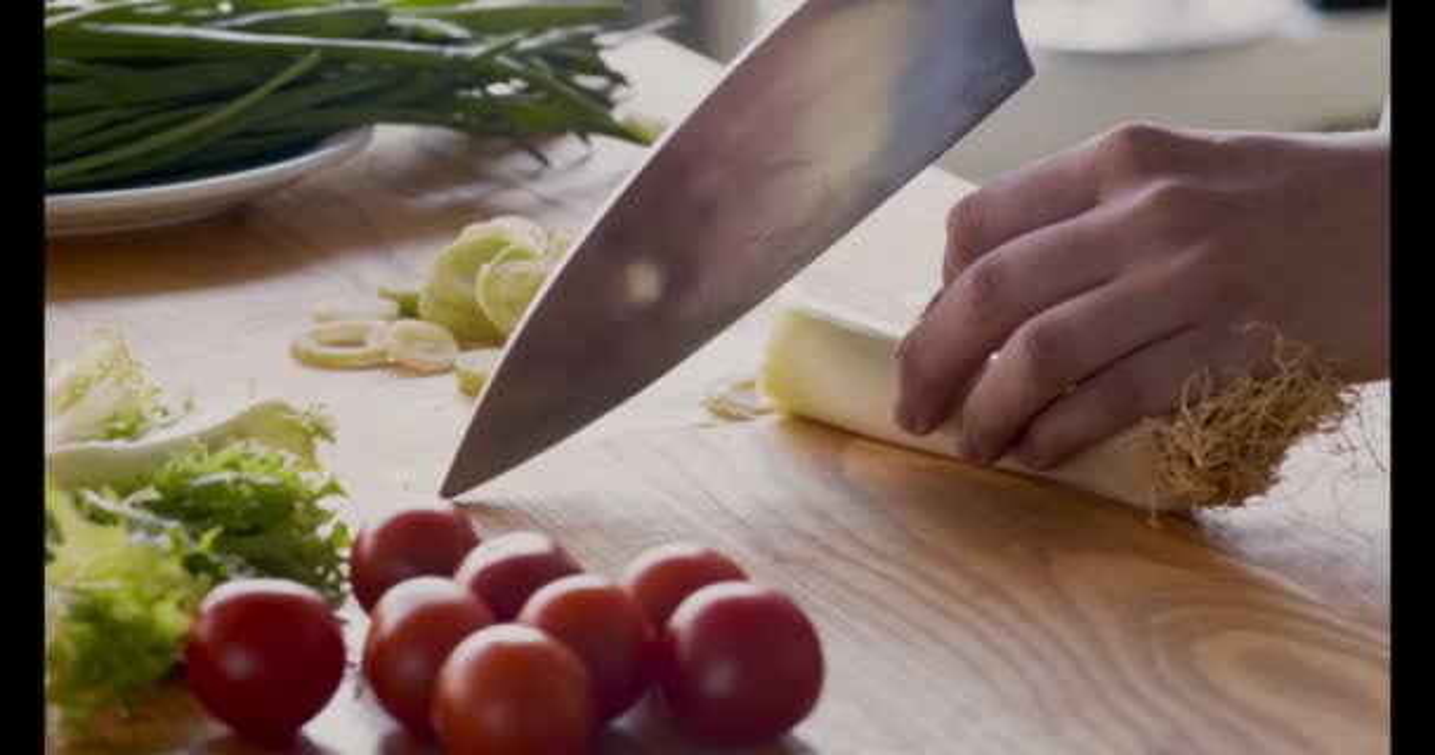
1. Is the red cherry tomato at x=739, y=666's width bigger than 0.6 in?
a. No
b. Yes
b. Yes
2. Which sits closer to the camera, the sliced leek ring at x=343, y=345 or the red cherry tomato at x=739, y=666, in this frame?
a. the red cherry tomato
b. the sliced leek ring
a. the red cherry tomato
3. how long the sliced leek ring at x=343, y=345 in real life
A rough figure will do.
1 in
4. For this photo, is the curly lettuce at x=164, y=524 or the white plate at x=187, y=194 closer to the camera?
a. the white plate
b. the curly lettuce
b. the curly lettuce
